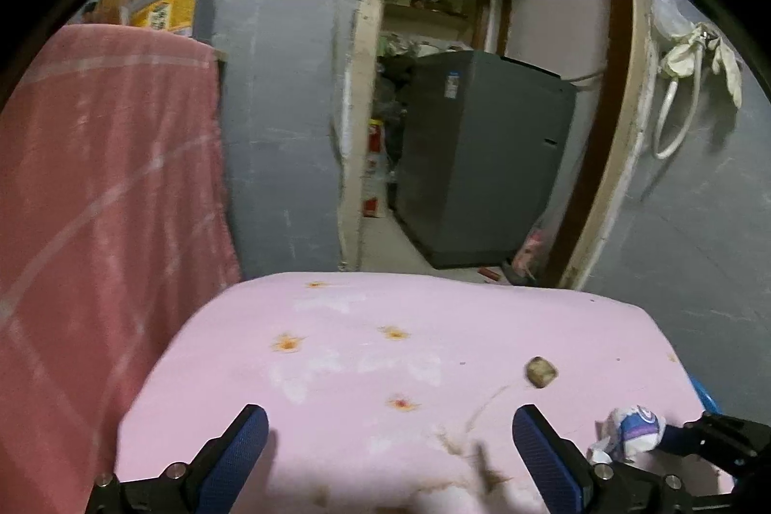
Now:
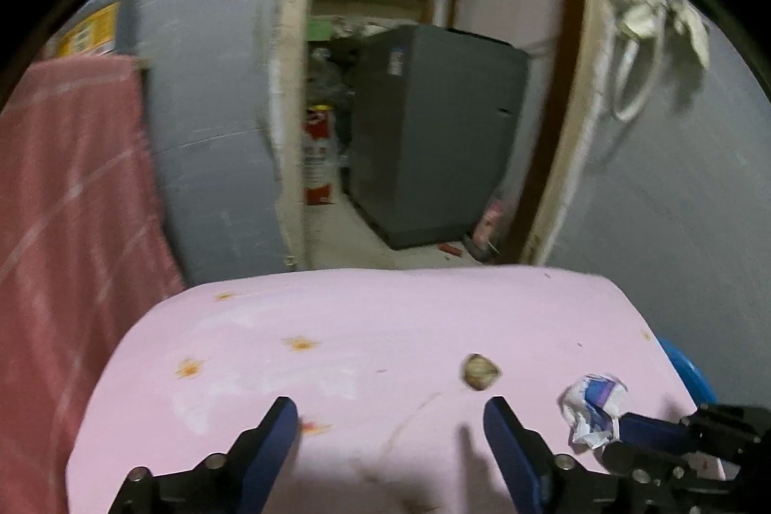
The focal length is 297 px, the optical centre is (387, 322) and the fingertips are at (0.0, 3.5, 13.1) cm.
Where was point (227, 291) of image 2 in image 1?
[316, 280]
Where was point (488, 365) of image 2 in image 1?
[548, 366]
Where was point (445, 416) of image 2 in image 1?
[513, 406]
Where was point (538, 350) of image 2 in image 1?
[586, 360]
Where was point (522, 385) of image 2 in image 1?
[573, 388]
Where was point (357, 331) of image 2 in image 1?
[441, 328]
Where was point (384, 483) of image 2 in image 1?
[466, 456]
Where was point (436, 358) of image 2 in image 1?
[505, 357]
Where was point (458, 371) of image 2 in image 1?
[522, 370]
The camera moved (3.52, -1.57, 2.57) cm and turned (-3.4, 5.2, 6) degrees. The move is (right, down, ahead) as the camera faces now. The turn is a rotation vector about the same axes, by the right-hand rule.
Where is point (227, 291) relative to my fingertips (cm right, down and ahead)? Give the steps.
Match in image 1: (316, 280)
Lens distortion: too large to triangulate
Depth by eye ≈ 18.3 cm
Right of the camera ≈ -11.1 cm
Down from the camera ≈ -2.2 cm
Offset = (right, down, depth) − fingertips = (-11.1, -2.2, 18.3) − (0.0, 3.5, 13.1) = (-11.1, -5.7, 5.2) cm
Between the fingers? no
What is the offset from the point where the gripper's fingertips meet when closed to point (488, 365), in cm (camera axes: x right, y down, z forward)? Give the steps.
Match in image 1: (548, 366)
Lens distortion: large, but it mostly cancels out here
Without the rotation = (548, 366) rotated by (3.4, -5.2, -6) degrees = (517, 332)
Disparity in y = 332 − 365 = -33 px
Pixels from centre = 332 − 322 = 10 px
Depth = (focal length × move down − pixels from centre × move ahead) ÷ disparity = (297 × (-1.57) − 10 × 2.57) ÷ (-33) = (-466.29 − 25.7) ÷ (-33) = -491.99 ÷ (-33) = 14.9 cm
Right of the camera ≈ 5.3 cm
Down from the camera ≈ 2.2 cm
Offset = (right, down, depth) − fingertips = (5.3, 2.2, 14.9) − (0.0, 3.5, 13.1) = (5.3, -1.3, 1.8) cm
Between the fingers? no
